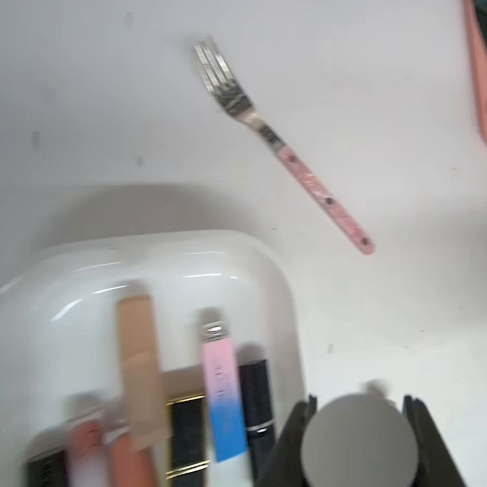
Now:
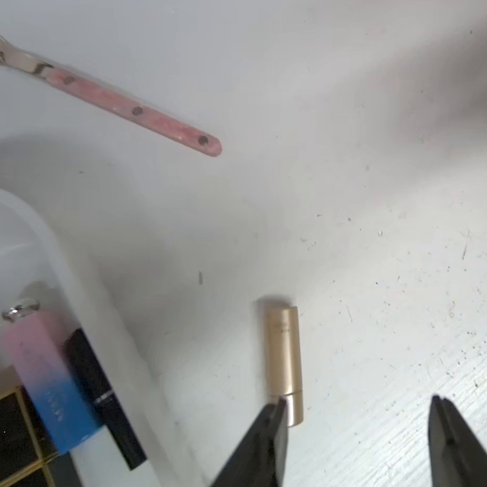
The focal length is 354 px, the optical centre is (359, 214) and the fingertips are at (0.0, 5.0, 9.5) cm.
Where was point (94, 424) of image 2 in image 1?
[243, 446]
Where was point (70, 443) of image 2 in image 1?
[223, 456]
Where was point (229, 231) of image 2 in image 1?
[360, 318]
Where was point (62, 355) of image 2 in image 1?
[238, 379]
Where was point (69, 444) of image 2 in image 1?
[222, 456]
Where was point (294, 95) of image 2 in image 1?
[428, 228]
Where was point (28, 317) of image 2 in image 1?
[225, 338]
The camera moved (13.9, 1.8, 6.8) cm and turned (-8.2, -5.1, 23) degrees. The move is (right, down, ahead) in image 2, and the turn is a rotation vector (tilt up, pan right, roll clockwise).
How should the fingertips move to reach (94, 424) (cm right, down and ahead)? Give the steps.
Same point in image 1: (243, 446)
Lens distortion: small
Corrected for the turn = (243, 446) rotated by (8.2, 5.1, -23) degrees = (364, 396)
Shift in x = 364 - 94 = 270 px
Pixels from centre = 364 - 359 = 5 px
Depth = (focal length * move right - pixels from centre * move ahead) / shift = (354 * 13.9 - 5 * 6.8) / 270 = (4920.6 - 34) / 270 = 4886.6 / 270 = 18.1 cm
Right of the camera: about -13.6 cm
Down from the camera: about 10.1 cm
From the fingertips = (right, down, depth) - fingertips = (-13.6, 10.1, 18.1) - (0.0, 5.0, 9.5) = (-13.6, 5.1, 8.6) cm
Is that point where the fingertips would close? no
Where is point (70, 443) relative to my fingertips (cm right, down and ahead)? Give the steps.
Same point in image 1: (223, 456)
Lens distortion: small
Corrected for the turn = (223, 456) rotated by (8.2, 5.1, -23) degrees = (351, 409)
Shift in x = 351 - 70 = 281 px
Pixels from centre = 351 - 359 = -8 px
Depth = (focal length * move right - pixels from centre * move ahead) / shift = (354 * 13.9 - (-8) * 6.8) / 281 = (4920.6 - (-54.4)) / 281 = 4975 / 281 = 17.7 cm
Right of the camera: about -14.5 cm
Down from the camera: about 10.8 cm
From the fingertips = (right, down, depth) - fingertips = (-14.5, 10.8, 17.7) - (0.0, 5.0, 9.5) = (-14.5, 5.8, 8.2) cm
Is that point where the fingertips would close? no
